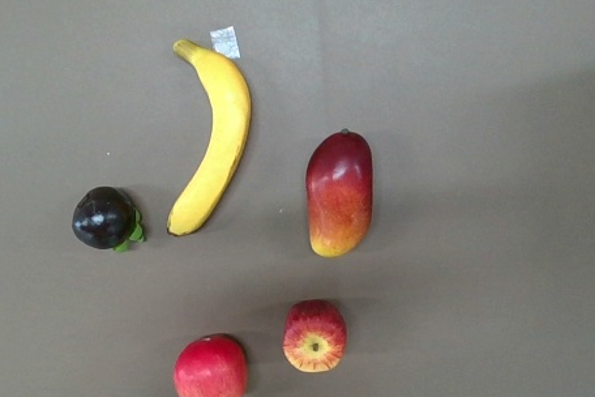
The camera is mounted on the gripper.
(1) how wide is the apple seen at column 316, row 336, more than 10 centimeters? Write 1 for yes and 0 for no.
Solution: 0
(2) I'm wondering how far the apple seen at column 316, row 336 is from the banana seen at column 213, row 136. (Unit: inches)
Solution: Around 8.5 inches
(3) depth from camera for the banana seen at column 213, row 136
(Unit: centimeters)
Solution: Around 47.7 centimeters
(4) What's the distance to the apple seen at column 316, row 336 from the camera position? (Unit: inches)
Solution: Around 19.4 inches
